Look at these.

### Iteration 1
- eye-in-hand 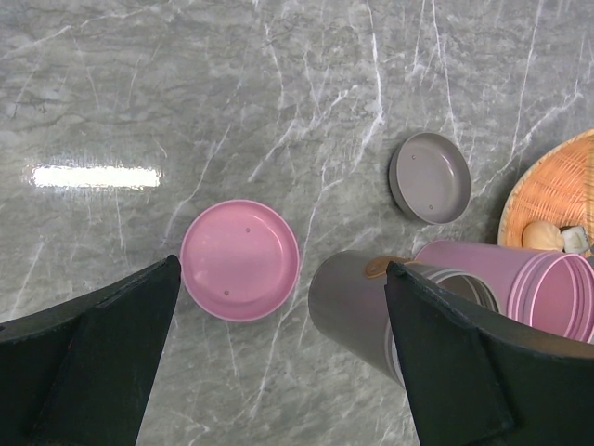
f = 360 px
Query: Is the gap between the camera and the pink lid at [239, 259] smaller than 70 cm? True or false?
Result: true
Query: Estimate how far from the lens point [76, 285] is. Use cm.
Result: 30.9
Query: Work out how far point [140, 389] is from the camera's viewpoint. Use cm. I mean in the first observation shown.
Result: 11.4
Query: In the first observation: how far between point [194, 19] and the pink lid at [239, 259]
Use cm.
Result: 22.9

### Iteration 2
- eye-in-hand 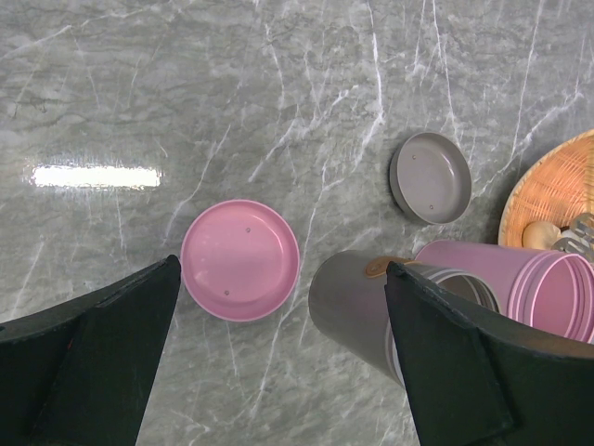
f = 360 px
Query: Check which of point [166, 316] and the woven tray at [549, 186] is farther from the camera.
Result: woven tray at [549, 186]
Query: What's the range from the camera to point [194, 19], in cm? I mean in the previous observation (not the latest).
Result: 33.7
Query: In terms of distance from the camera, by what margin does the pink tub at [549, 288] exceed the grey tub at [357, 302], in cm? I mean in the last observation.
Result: 7.2
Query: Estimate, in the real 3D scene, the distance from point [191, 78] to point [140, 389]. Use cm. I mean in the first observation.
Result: 29.7
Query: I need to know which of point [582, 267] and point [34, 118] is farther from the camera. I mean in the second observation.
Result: point [582, 267]
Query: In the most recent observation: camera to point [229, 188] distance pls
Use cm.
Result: 35.8
